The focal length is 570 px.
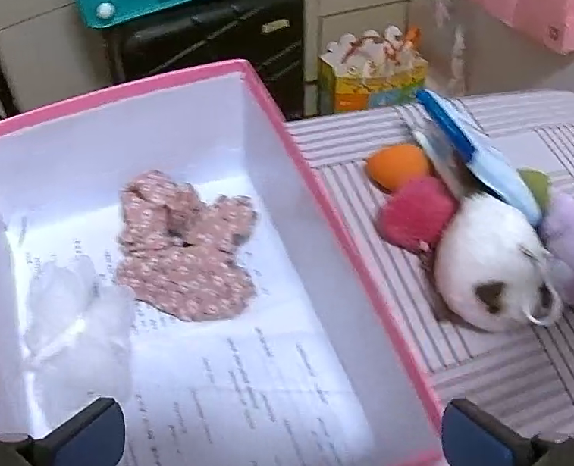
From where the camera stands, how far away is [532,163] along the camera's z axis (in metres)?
0.474

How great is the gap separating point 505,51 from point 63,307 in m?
1.154

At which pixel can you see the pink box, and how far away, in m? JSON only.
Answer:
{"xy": [221, 375], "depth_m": 0.341}

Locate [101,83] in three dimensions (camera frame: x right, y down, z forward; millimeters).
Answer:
(-386, -318, 1115)

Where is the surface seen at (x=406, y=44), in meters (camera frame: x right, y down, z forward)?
(0.282, -0.449, 1.269)

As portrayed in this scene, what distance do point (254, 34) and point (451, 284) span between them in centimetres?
73.1

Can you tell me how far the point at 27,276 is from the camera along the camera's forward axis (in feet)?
1.260

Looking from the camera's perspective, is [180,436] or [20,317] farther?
[20,317]

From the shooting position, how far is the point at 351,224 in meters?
0.424

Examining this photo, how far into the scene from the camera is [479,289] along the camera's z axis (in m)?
0.331

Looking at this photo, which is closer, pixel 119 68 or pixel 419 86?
pixel 119 68

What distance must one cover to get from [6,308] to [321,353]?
209 millimetres

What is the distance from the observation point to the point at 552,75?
1.052 m

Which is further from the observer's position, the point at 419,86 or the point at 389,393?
the point at 419,86

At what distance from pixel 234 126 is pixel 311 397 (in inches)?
7.90

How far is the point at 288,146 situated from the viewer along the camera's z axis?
0.326 metres

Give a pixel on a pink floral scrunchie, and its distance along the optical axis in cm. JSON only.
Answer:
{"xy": [188, 247], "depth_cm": 37.3}

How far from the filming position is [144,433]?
12.36 inches

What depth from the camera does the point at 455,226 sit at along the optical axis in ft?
1.167
